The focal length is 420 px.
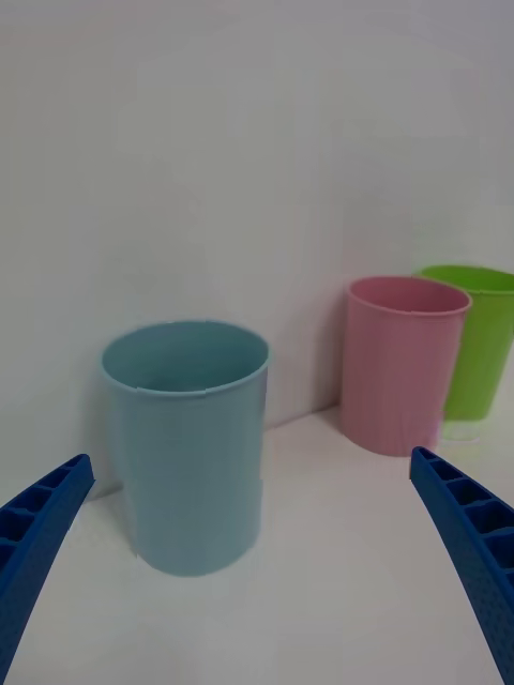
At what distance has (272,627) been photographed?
1.236 ft

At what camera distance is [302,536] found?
1.540ft

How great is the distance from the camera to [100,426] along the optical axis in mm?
502

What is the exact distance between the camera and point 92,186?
0.41 m

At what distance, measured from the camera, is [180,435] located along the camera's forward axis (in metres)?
0.36

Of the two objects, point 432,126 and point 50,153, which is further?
point 432,126

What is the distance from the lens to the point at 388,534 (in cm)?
46.8

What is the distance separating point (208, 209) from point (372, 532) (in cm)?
41.1

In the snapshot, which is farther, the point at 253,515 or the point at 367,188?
the point at 367,188

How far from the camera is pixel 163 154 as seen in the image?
437 mm

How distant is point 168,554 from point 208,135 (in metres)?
0.45

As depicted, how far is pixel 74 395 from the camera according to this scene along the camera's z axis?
0.47 metres

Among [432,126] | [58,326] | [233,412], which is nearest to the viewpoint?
[233,412]

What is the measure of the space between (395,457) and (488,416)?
205 mm

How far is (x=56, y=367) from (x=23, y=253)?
0.405 ft

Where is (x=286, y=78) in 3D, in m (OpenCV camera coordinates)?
(0.036, -0.306, 0.480)

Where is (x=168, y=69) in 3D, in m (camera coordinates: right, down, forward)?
(-0.087, -0.275, 0.416)

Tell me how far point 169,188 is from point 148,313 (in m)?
0.14

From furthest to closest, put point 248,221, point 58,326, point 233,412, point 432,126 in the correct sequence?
point 432,126 > point 248,221 > point 58,326 > point 233,412

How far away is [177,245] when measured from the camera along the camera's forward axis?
0.48 m

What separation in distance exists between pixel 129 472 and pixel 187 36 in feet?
1.43

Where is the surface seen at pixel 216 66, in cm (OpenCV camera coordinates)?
(-4.1, -29.2, 43.8)
